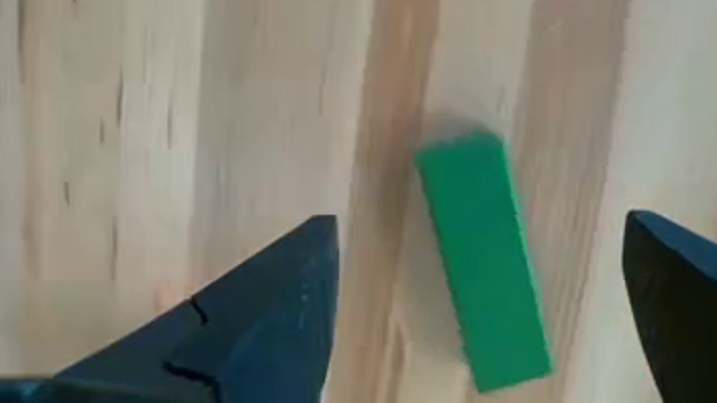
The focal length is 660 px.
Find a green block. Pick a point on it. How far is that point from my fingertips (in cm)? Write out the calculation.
Where the fingertips would meet: at (490, 237), depth ≈ 10.9 cm
Green block: at (468, 189), depth ≈ 19.0 cm
Forward = object depth − fingertip depth = 19.0 − 10.9 = 8.1 cm
Right of the fingertips ≈ 0.2 cm
Down from the fingertips ≈ 0.0 cm
Total distance = √(forward² + right² + down²) = √(8.1² + 0.2² + 0.0²) = 8.1 cm
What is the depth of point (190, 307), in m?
0.07
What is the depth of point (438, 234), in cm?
19.2
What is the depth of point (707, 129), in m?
0.21
